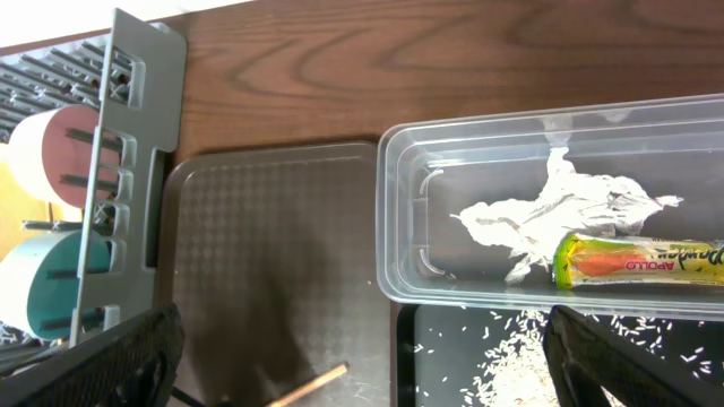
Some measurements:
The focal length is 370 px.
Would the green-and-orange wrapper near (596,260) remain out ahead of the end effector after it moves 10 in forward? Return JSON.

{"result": false}

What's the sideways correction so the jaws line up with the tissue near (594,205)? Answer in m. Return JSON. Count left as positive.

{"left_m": -0.190}

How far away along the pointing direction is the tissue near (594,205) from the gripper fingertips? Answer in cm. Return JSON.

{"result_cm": 19.7}

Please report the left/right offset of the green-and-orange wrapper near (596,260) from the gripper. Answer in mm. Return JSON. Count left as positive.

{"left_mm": -186}

